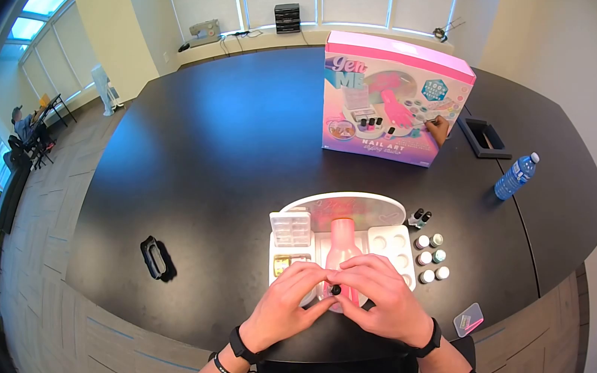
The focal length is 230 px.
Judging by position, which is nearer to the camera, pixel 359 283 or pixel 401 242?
pixel 359 283

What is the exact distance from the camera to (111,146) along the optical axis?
2.005 m

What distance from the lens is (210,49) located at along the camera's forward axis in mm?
2126

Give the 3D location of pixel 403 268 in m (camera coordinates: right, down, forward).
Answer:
(0.207, 0.162, 0.402)

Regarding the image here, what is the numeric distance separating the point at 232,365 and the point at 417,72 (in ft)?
1.968

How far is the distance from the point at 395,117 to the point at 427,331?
1.413 feet

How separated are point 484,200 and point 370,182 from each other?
1.217 ft

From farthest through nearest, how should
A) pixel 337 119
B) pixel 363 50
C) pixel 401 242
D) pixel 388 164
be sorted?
pixel 388 164, pixel 337 119, pixel 401 242, pixel 363 50

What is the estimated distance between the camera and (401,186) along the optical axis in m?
0.568

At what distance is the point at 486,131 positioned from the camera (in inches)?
27.06

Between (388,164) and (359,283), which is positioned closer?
(359,283)

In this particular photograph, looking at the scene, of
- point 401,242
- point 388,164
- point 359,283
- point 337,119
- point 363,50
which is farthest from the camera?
point 388,164

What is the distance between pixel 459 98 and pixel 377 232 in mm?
339

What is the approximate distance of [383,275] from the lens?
0.253 meters

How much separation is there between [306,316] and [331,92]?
1.396 feet

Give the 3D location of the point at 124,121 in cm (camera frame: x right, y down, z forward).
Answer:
(-197.7, -73.7, 197.5)

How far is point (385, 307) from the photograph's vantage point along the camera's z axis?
229mm

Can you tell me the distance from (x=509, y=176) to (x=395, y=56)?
1.607 feet

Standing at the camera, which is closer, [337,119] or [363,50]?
[363,50]

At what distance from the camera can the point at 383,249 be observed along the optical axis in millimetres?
428

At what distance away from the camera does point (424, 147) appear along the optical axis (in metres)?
0.518

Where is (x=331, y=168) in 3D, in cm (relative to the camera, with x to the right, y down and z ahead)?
(8.8, -4.8, 61.6)

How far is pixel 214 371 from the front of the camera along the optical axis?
258 millimetres
